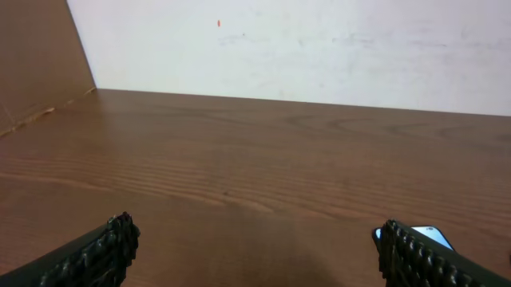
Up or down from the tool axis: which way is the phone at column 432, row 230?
Down.

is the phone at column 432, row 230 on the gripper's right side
Yes.

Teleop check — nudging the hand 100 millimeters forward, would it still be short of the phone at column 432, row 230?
Yes.

